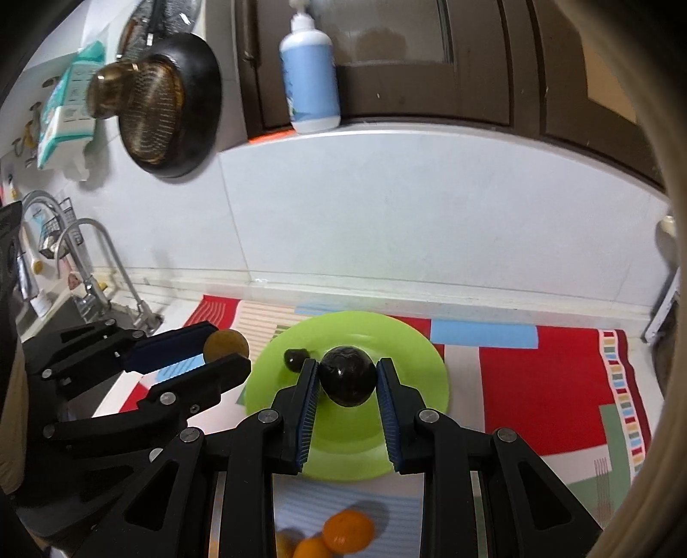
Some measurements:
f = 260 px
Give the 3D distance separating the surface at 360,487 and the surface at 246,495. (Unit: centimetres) 18.2cm.
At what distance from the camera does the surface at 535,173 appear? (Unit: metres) 0.200m.
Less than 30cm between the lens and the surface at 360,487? Yes.
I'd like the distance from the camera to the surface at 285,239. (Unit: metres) 0.322m.
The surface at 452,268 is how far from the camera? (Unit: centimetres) 29.4cm.
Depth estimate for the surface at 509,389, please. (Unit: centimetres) 23.9cm.
